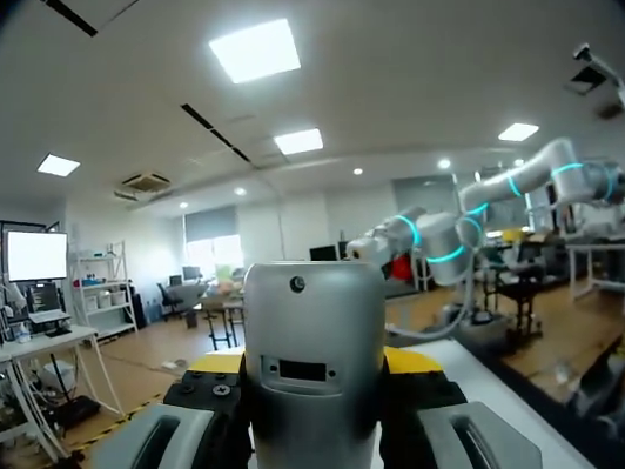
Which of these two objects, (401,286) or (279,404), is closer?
(279,404)

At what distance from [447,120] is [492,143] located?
65.05 inches

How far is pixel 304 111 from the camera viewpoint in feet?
8.429

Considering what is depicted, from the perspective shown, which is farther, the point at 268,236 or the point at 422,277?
the point at 268,236

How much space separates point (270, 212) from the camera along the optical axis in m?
5.186

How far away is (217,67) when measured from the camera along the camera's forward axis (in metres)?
1.608

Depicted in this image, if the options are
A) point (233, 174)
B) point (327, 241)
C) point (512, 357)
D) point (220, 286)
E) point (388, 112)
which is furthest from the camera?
point (327, 241)

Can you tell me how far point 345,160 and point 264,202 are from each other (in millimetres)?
2060

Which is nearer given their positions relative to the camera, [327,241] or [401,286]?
[401,286]

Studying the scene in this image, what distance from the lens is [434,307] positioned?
3294 millimetres

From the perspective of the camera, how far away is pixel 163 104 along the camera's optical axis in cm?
183.8

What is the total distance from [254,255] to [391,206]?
9.997 feet

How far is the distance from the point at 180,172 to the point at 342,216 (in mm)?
3191

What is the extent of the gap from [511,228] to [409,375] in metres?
5.300

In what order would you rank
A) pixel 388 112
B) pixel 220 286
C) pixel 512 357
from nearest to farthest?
pixel 512 357, pixel 220 286, pixel 388 112

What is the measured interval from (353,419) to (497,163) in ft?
19.639

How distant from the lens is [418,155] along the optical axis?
3.975 m

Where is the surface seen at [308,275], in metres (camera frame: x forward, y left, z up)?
(0.075, 0.001, -0.012)

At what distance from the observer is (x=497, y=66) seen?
1.543 metres

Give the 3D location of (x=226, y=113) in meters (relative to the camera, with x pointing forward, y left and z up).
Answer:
(2.325, 0.925, 1.295)

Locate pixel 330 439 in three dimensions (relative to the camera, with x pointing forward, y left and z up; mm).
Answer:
(65, -6, -71)

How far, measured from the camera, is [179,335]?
348.5 cm

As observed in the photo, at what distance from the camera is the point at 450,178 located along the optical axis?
185.41 inches
